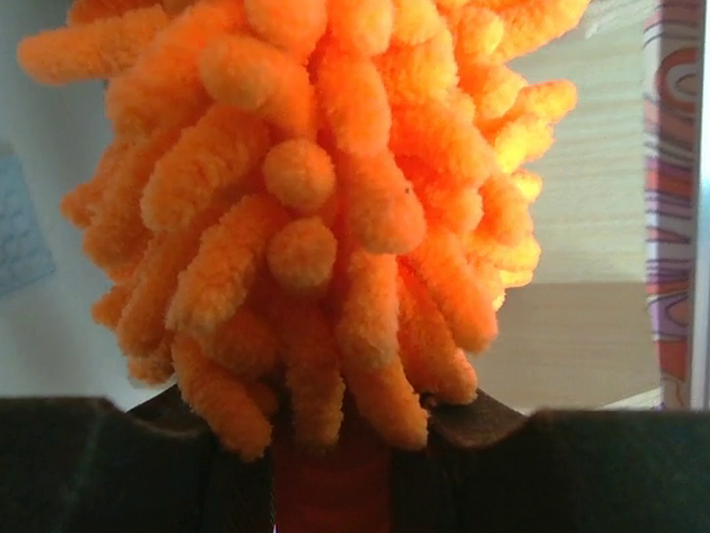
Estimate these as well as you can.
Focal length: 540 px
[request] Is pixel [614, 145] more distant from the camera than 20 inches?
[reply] no
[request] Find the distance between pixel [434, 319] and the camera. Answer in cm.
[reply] 8.4 centimeters
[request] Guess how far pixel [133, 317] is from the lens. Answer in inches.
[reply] 3.1 inches
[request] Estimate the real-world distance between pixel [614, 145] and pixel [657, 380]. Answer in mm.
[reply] 143 millimeters
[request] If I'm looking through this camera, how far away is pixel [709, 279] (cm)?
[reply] 59.6 centimeters
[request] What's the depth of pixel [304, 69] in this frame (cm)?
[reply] 7.3 centimeters
